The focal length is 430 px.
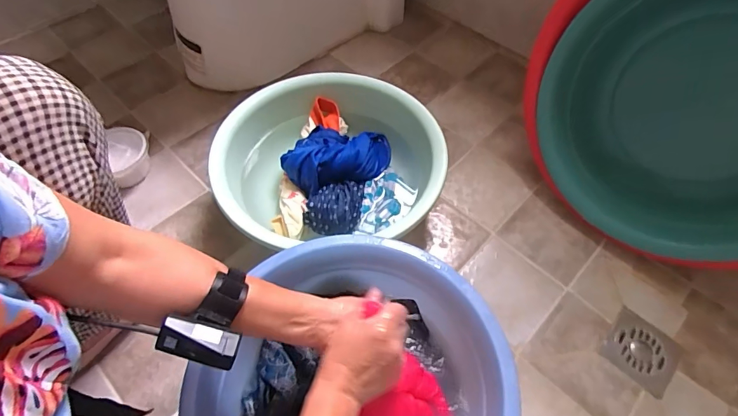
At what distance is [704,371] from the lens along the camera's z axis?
0.64 metres

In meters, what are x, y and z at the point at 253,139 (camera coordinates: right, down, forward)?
(-0.212, -0.125, 0.779)

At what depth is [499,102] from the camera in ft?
3.17

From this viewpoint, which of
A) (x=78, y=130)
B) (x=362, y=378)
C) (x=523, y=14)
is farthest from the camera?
(x=523, y=14)

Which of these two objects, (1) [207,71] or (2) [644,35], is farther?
(1) [207,71]

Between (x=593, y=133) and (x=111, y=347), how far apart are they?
3.117 feet

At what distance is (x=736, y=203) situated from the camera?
0.72 metres

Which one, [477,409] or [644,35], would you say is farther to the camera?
[644,35]

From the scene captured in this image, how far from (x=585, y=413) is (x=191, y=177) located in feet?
2.54

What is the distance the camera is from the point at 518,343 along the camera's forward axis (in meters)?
0.65

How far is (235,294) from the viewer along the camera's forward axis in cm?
42.0

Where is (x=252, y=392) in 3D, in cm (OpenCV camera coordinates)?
(-15.2, 24.1, 55.7)

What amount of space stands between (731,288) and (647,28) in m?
0.46

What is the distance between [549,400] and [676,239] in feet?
1.12

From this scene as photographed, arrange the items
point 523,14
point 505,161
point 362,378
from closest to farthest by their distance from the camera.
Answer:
point 362,378 < point 505,161 < point 523,14

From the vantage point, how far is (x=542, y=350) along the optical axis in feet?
2.13

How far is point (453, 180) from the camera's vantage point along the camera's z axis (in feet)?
2.74

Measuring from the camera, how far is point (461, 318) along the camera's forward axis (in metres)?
0.55

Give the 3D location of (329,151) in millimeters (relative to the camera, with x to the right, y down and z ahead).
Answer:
(-66, -95, 718)

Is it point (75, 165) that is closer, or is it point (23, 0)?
point (75, 165)

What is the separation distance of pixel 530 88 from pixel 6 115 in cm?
80.0

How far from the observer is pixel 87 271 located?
1.152ft

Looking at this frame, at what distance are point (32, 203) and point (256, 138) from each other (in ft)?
1.66
